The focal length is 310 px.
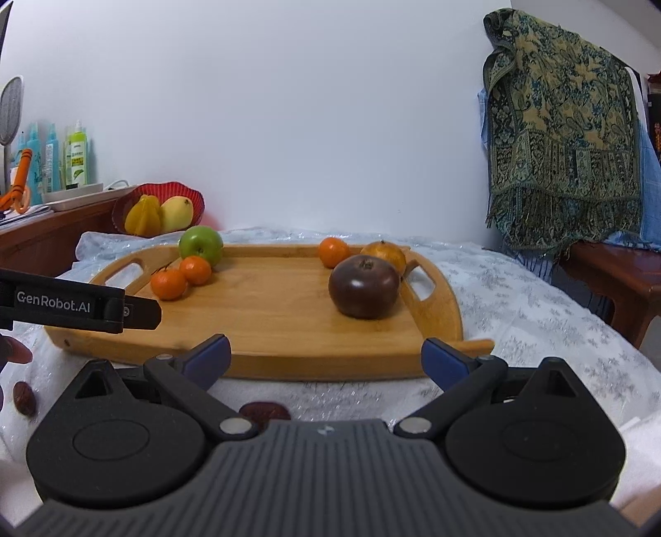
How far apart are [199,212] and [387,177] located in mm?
443

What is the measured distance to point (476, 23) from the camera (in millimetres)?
563

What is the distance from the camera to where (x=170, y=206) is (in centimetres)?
55.5

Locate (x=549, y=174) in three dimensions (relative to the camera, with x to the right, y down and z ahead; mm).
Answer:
(523, -213, 565)

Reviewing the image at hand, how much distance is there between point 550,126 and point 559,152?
2.77 inches

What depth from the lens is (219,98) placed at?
2.158 feet

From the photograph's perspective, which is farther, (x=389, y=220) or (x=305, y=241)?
(x=389, y=220)

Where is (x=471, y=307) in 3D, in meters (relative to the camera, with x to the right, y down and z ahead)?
(0.155, 0.047, 0.305)

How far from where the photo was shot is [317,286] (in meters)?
0.33

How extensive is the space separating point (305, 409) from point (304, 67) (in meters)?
0.73

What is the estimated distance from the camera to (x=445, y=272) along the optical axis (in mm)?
409

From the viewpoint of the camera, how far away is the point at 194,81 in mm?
641

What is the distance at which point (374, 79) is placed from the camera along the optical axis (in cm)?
63.9

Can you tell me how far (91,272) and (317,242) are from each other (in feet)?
1.33

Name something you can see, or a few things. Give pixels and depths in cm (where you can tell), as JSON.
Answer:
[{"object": "wooden tray", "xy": [273, 314], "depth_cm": 27.6}, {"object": "red bowl", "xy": [159, 209], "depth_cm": 54.9}, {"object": "green apple", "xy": [200, 245], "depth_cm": 34.8}, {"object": "yellow-orange fruit", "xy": [384, 253]}, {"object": "dark purple fruit", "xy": [364, 286], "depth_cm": 25.7}]

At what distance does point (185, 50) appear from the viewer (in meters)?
0.61

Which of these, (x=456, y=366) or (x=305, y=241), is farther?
(x=305, y=241)

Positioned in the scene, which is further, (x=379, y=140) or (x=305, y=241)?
(x=379, y=140)
